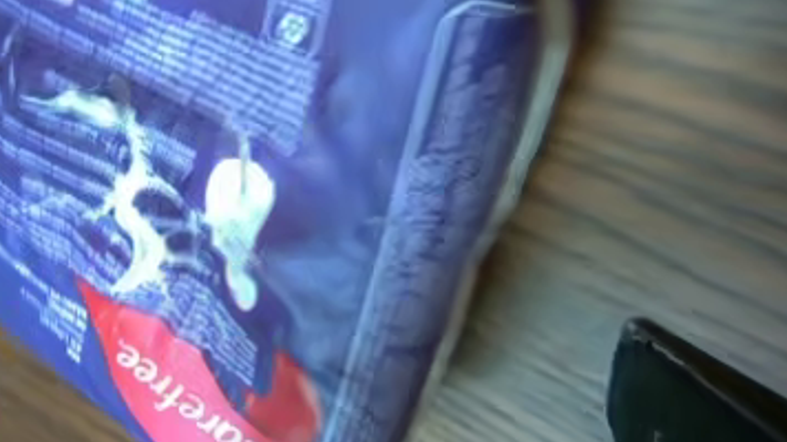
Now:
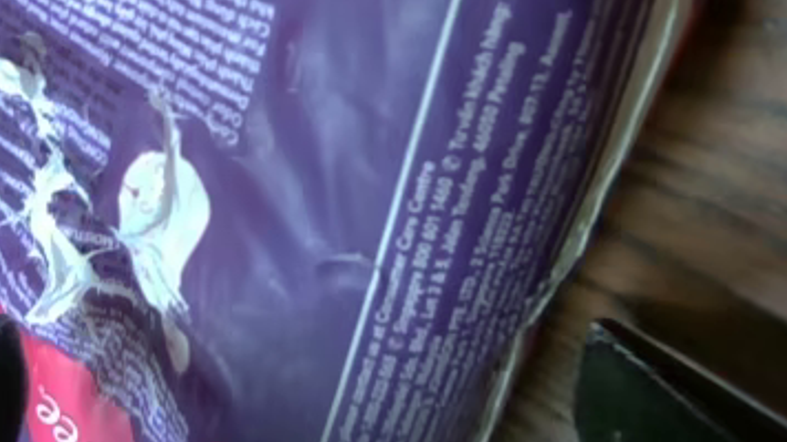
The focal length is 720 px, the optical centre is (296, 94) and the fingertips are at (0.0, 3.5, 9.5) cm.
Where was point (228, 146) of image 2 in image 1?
[290, 152]
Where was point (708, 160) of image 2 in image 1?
[588, 138]
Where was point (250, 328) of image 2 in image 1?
[309, 271]
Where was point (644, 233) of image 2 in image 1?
[551, 188]
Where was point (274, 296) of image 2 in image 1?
[326, 248]
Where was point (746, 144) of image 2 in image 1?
[611, 127]
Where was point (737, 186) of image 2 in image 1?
[606, 155]
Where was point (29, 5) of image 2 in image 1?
[114, 55]
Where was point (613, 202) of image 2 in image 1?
[532, 171]
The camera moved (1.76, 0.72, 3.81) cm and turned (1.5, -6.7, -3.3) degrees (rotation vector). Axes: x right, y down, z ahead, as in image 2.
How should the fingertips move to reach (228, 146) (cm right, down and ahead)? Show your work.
In image 1: (290, 152)
Lens distortion: small
Without the rotation = (290, 152) rotated by (-1.5, 6.7, 3.3) degrees = (371, 173)
Parallax in x = 371 - 228 = 143 px
Pixels from centre = 371 - 296 = 75 px
Depth = (focal length × move right - pixels from centre × move ahead) / parallax = (720 × 1.76 - 75 × 3.81) / 143 = (1267.2 - 285.75) / 143 = 981.45 / 143 = 6.9 cm
Right of the camera = (x - centre x) × depth / focal length = (228 - 296) × 6.9 / 720 = -0.7 cm
Down from the camera = (y - centre y) × depth / focal length = (146 - 94) × 6.9 / 720 = 0.5 cm
From the fingertips = (right, down, depth) - fingertips = (-0.7, 0.5, 6.9) - (0.0, 3.5, 9.5) = (-0.7, -3.0, -2.6) cm
Between the fingers? no
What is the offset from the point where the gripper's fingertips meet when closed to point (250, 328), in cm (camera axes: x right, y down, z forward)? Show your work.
In image 1: (309, 271)
Lens distortion: small
Without the rotation = (309, 271) rotated by (-1.5, 6.7, 3.3) degrees = (383, 296)
Parallax in x = 383 - 250 = 133 px
Pixels from centre = 383 - 296 = 87 px
Depth = (focal length × move right - pixels from centre × move ahead) / parallax = (720 × 1.76 - 87 × 3.81) / 133 = (1267.2 - 331.47) / 133 = 935.73 / 133 = 7.0 cm
Right of the camera = (x - centre x) × depth / focal length = (250 - 296) × 7.0 / 720 = -0.4 cm
Down from the camera = (y - centre y) × depth / focal length = (328 - 94) × 7.0 / 720 = 2.3 cm
From the fingertips = (right, down, depth) - fingertips = (-0.4, 2.3, 7.0) - (0.0, 3.5, 9.5) = (-0.4, -1.2, -2.5) cm
Between the fingers? no
